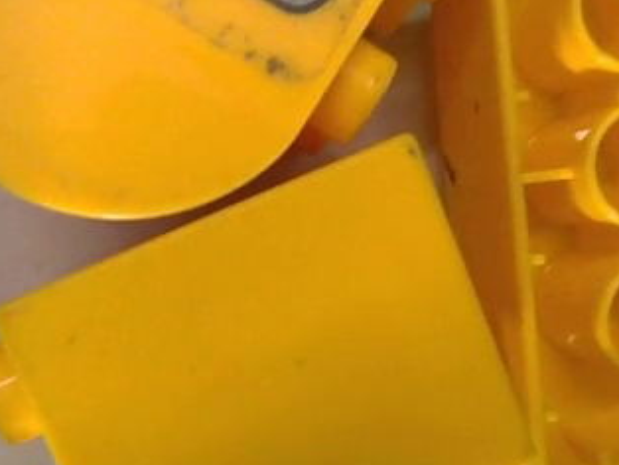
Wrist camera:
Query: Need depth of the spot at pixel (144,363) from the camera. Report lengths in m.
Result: 0.063 m
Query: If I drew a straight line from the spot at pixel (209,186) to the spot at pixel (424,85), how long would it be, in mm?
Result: 44 mm
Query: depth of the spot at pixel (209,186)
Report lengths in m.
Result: 0.063 m
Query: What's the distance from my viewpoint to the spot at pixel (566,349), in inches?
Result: 3.4 in
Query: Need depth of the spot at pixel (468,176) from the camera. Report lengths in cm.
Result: 8.7 cm
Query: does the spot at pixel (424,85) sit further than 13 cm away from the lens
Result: nope
